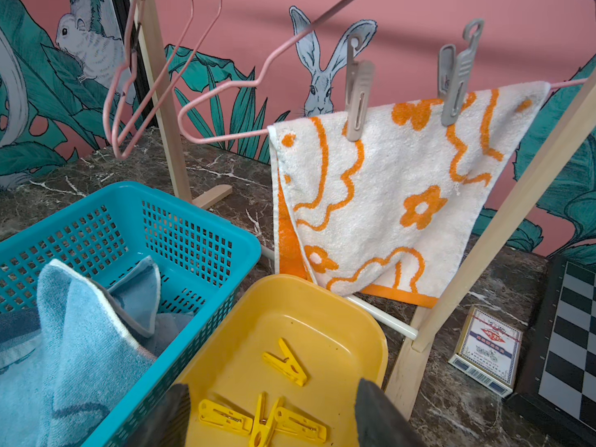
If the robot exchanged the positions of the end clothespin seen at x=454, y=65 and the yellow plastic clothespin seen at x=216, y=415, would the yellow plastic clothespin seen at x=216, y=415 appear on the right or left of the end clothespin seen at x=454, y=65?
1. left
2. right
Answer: 2.
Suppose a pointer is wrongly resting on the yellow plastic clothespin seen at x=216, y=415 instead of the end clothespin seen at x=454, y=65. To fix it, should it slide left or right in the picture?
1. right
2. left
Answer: 1.
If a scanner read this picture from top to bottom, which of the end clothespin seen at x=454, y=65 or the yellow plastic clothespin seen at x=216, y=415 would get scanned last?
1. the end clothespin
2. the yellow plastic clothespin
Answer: 2.
